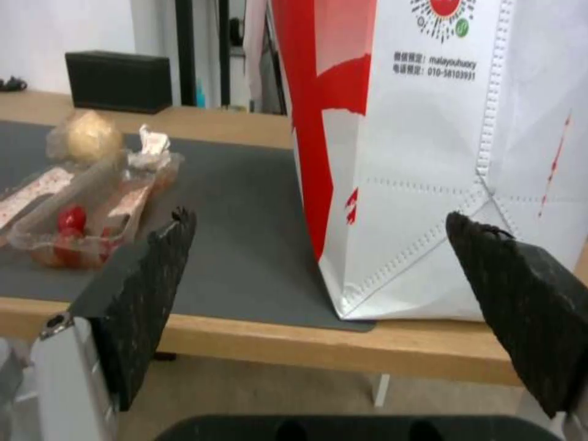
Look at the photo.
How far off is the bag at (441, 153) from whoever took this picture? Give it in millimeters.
219 mm.

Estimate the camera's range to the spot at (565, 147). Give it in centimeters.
21.7 cm.

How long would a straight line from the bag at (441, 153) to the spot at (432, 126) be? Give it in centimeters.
1.7 cm.

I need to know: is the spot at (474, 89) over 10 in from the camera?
No.

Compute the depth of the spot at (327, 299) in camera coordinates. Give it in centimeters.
28.8 cm.

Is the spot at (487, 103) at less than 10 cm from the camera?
No.

